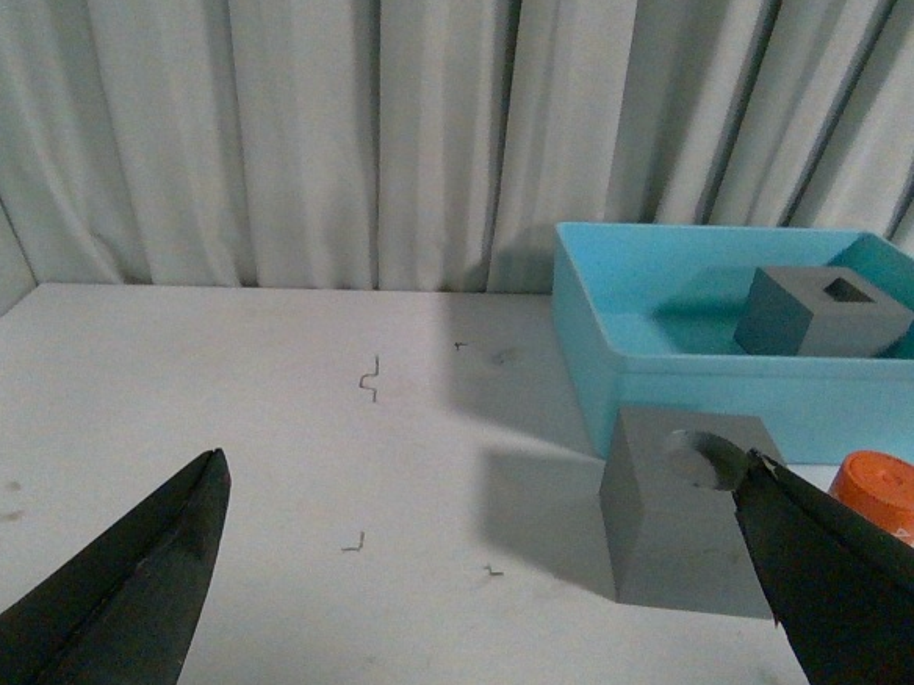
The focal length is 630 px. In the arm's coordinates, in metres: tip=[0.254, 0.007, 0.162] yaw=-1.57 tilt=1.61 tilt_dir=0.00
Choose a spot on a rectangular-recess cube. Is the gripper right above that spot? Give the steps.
Rectangular-recess cube: pixel (672, 471)
Spot straight below the gripper: below the picture
Gap right in the picture ≈ 0.146 m
Gap up in the picture ≈ 0.193 m
Picture right, in the arm's axes = (cos(yaw), sin(yaw)) = (cos(-1.57), sin(-1.57)) = (0.001, -1.000)
Picture up, in the arm's axes = (-sin(yaw), cos(yaw)) = (1.000, 0.001)
Move = gap right × picture right + gap up × picture up = 0.146 × (0.001, -1.000) + 0.193 × (1.000, 0.001) = (0.193, -0.146) m
Target = tip + move = (0.254, 0.007) + (0.193, -0.146) = (0.447, -0.139) m
Distance to move = √(0.193² + (-0.146)²) = 0.242 m
Lined up (within 0.02 m)? 0.242 ≥ 0.02, so no
